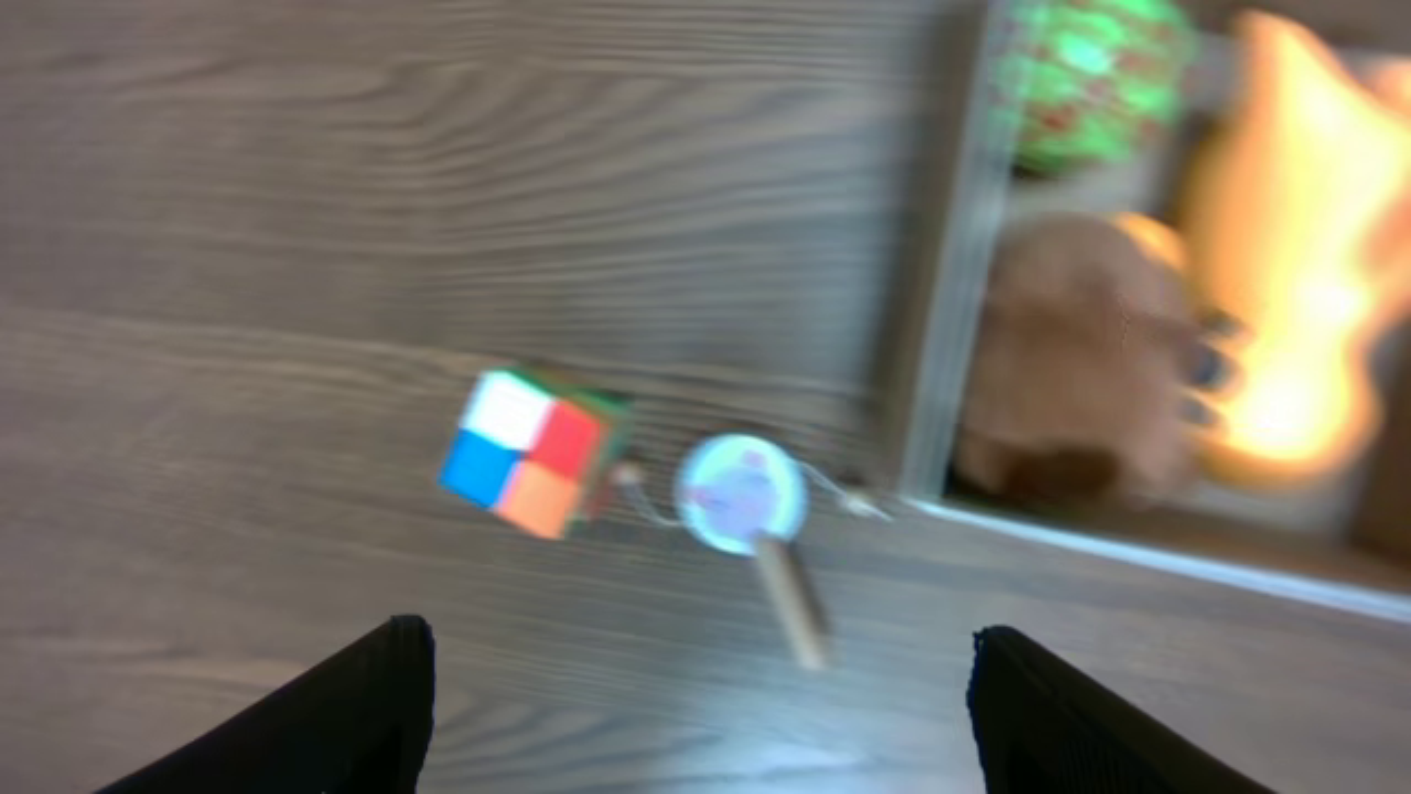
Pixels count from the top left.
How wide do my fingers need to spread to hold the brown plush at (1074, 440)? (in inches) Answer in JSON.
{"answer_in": 2.4}
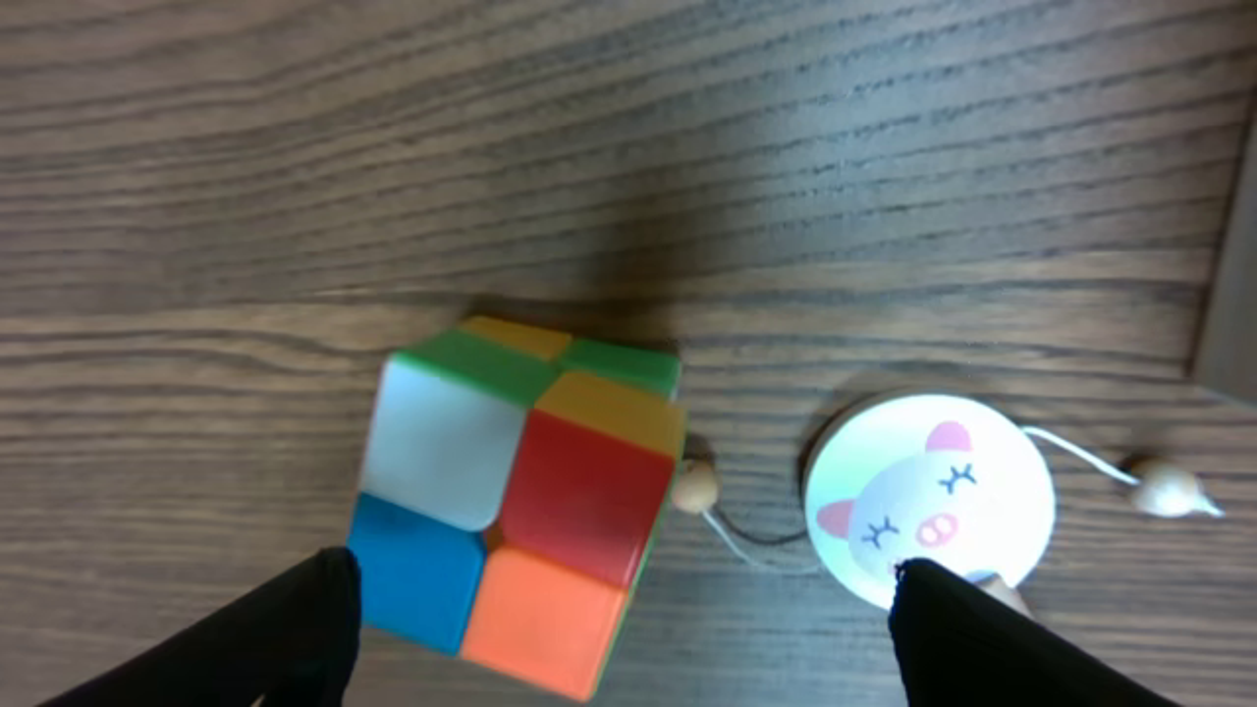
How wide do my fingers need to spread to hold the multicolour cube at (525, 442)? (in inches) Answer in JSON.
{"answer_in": 1.9}
